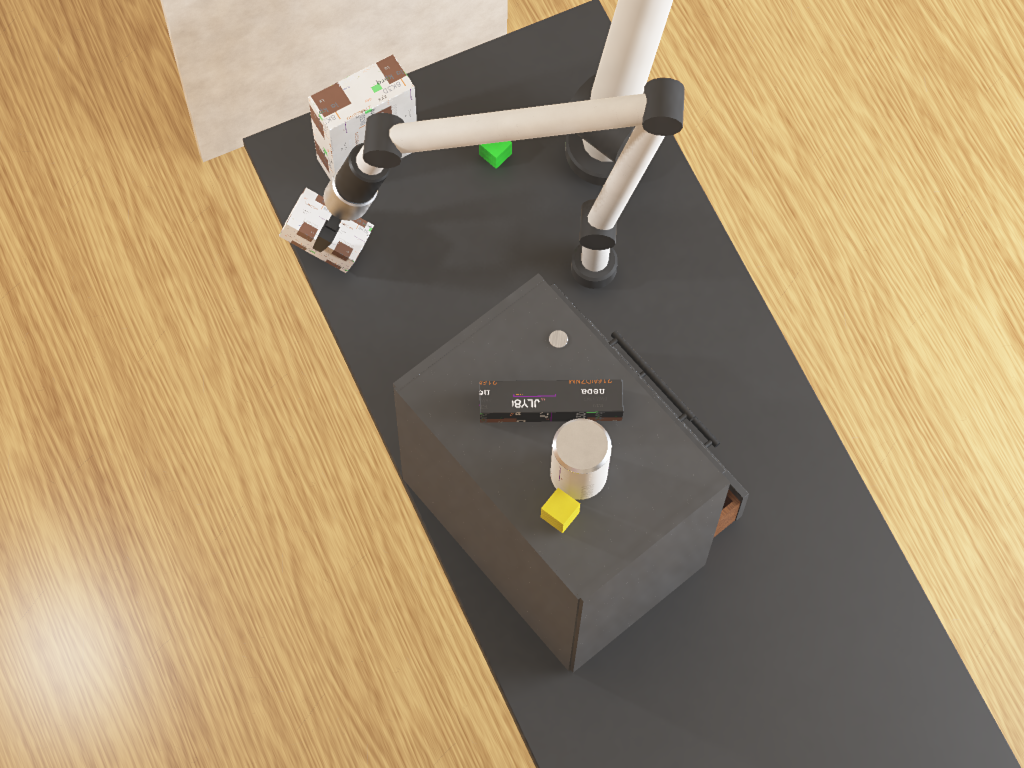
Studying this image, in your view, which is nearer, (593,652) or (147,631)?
(593,652)

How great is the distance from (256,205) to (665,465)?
154.3 centimetres

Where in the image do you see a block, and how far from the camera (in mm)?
(560,510), 2857 mm

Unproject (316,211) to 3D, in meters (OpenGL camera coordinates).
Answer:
(-0.291, 0.257, -3.323)

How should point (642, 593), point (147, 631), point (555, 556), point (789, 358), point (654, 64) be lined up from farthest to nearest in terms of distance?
point (654, 64), point (147, 631), point (789, 358), point (642, 593), point (555, 556)

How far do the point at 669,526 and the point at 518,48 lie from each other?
100.6 cm

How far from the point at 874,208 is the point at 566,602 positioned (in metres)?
1.587

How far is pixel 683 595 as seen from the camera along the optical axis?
322.8cm

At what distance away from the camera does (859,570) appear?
3245 millimetres

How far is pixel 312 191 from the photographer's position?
3.327 meters

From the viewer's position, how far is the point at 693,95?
4.328m

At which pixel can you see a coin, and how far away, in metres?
(558, 339), 2.982 metres

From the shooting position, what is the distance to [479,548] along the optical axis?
3.154 metres

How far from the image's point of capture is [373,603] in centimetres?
394.0

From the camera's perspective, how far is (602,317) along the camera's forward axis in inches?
133.46

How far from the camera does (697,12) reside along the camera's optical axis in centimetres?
439.7

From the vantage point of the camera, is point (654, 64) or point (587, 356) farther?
point (654, 64)

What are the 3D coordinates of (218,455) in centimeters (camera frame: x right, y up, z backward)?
(-53.1, -12.9, -404.0)

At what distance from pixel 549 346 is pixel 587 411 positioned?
12.2cm
